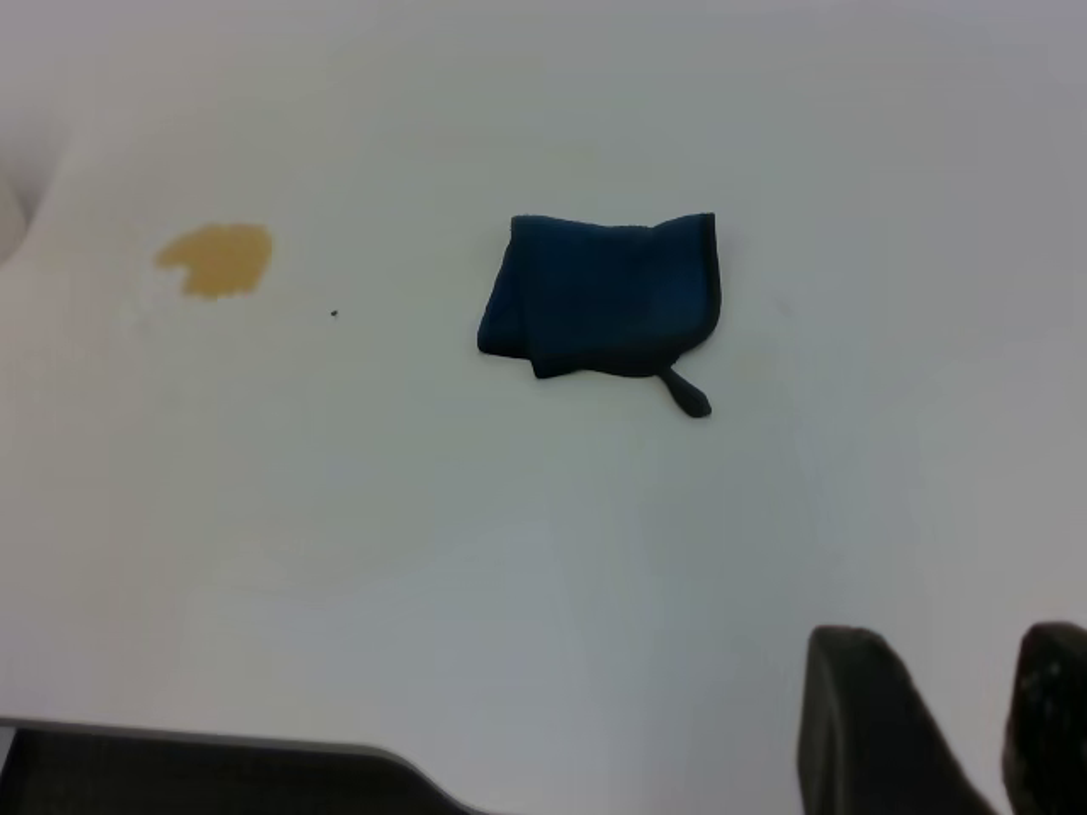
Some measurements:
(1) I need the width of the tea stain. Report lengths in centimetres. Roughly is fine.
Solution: Approximately 7 cm.
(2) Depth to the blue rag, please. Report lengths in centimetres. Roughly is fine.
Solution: Approximately 58 cm.
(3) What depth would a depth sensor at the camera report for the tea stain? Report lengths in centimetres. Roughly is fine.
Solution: Approximately 64 cm.
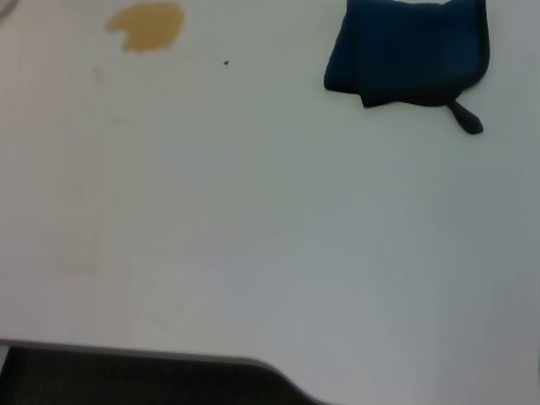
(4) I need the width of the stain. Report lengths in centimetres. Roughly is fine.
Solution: Approximately 7 cm.
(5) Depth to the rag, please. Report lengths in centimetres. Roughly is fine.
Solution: Approximately 58 cm.
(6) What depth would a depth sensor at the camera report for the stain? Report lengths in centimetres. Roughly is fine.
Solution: Approximately 64 cm.
